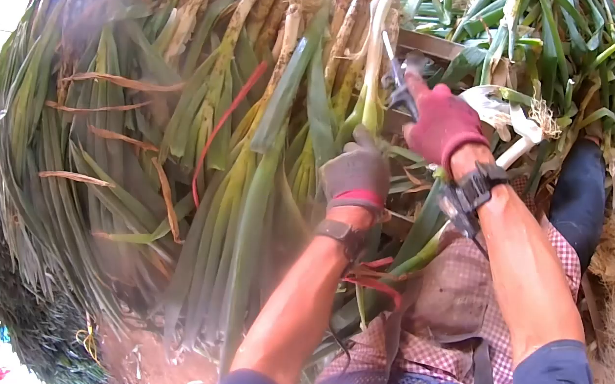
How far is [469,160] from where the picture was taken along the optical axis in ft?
0.914

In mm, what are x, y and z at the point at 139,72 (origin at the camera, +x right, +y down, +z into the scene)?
(-274, -190, 397)

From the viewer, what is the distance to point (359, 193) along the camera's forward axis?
0.376 meters

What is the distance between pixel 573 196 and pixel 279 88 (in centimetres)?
55.9

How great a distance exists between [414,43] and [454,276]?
0.398 metres

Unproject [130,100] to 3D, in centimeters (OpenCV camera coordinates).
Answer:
(-28.4, -14.4, 39.8)

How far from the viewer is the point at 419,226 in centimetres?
46.2

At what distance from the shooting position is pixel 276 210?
463mm

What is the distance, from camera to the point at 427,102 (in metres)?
0.321

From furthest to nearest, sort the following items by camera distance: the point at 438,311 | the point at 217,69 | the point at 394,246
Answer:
1. the point at 394,246
2. the point at 217,69
3. the point at 438,311

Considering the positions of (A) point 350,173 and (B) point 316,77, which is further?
(B) point 316,77

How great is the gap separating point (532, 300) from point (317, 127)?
362 millimetres

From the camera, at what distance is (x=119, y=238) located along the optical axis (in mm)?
427

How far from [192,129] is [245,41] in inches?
7.01

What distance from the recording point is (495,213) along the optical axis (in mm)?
250

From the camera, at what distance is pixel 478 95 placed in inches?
16.79

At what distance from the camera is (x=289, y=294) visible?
0.314 meters

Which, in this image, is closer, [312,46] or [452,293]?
[452,293]

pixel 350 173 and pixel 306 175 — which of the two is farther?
pixel 306 175

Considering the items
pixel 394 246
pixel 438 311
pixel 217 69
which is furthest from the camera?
pixel 394 246

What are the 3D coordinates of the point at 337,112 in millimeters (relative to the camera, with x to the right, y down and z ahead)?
(46, -126, 460)

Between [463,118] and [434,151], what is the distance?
56 mm

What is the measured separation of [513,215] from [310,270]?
0.736 ft
